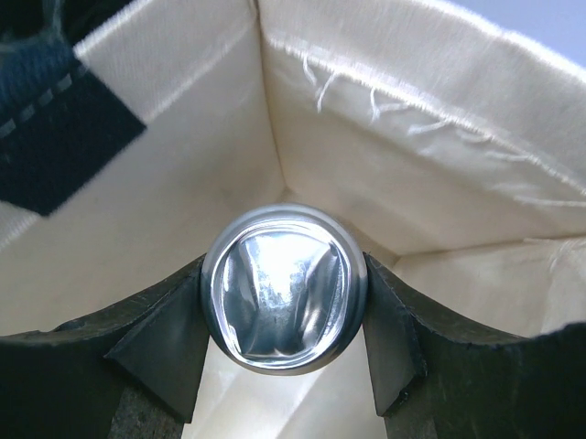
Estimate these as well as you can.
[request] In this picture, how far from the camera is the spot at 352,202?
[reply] 23.4cm
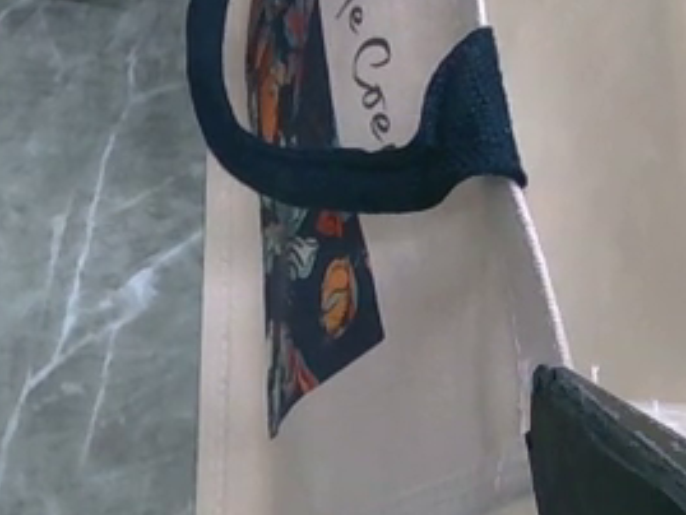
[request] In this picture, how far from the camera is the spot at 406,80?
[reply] 25.5cm
